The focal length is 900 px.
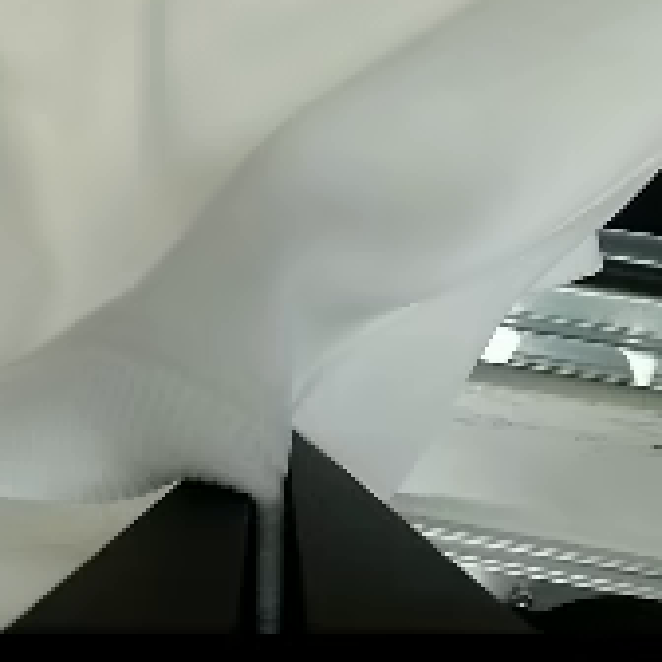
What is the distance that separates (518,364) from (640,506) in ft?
0.29

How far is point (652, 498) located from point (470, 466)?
0.08 m

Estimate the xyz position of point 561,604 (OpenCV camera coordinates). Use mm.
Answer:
(105, 126, 421)

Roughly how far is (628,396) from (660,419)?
0.67 inches

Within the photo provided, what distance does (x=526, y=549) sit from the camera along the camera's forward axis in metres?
0.41

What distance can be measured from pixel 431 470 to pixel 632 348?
0.10 metres

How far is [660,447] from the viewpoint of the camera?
1.245ft

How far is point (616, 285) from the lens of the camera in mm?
345

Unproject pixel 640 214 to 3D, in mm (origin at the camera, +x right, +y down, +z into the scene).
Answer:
(109, -41, 330)

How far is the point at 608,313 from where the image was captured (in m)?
0.35

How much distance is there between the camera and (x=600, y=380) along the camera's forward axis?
1.201ft

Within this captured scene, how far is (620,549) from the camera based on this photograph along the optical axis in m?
0.40

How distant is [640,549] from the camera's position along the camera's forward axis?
1.322 feet

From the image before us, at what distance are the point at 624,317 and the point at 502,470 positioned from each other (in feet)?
0.28

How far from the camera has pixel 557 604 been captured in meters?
0.42

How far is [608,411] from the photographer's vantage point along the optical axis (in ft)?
1.22

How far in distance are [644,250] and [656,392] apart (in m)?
0.06

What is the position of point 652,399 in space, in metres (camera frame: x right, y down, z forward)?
(0.127, 0.027, 0.368)
